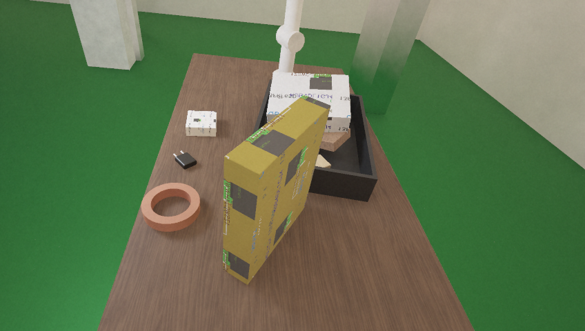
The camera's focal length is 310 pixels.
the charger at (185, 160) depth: 740 mm
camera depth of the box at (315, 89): 846 mm
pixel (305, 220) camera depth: 677 mm
